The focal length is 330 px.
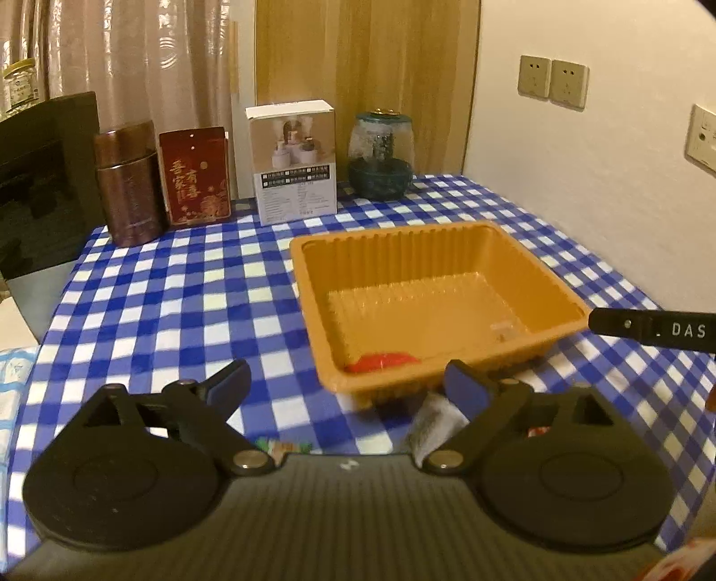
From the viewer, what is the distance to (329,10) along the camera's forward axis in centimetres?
46.7

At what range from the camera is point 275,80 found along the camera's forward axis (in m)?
0.519

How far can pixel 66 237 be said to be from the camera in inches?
21.33

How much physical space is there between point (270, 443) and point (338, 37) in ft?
2.134

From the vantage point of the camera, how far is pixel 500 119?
634 mm

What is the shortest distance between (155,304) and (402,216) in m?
0.419

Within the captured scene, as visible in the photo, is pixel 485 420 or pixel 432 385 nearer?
pixel 485 420

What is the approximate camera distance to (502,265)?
0.389 metres

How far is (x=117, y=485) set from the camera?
1.68 inches

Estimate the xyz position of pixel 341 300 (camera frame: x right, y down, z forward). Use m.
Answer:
(-0.009, 0.020, 0.383)

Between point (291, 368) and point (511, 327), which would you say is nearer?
point (291, 368)

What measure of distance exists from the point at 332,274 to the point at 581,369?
1.007 ft

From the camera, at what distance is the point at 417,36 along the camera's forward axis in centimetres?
55.2

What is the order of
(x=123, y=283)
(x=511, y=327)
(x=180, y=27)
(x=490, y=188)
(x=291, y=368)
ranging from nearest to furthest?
(x=291, y=368), (x=511, y=327), (x=123, y=283), (x=490, y=188), (x=180, y=27)

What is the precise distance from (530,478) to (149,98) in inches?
61.43

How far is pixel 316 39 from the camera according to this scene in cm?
49.6

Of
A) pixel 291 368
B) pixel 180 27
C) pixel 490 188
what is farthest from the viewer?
pixel 180 27

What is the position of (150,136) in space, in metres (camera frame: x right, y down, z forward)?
(-0.313, -0.231, 0.423)

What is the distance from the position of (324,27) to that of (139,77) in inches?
40.31

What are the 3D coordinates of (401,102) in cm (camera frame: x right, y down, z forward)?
(11.3, -38.5, 63.5)

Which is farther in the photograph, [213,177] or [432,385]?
[213,177]

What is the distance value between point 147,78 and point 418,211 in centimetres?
126.6

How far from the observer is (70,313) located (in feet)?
1.055
